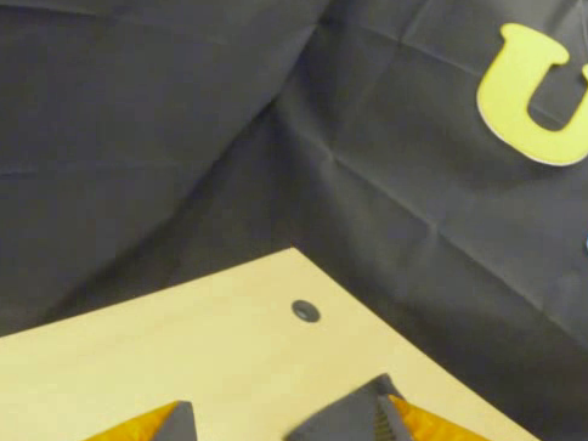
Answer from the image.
Tell me the distance between the camera and pixel [264, 24]. Use a full sentence.
Pixel [264, 24] sits 1041 mm from the camera.
camera to pixel [74, 6] distance pls
Use a full sentence.
Seen from the camera, pixel [74, 6] lies at a depth of 604 mm.
how far away is the table @ [120, 374] from the camera in this shot
Use a full sentence.
The distance from the camera to the table @ [120, 374] comes out to 396 mm.
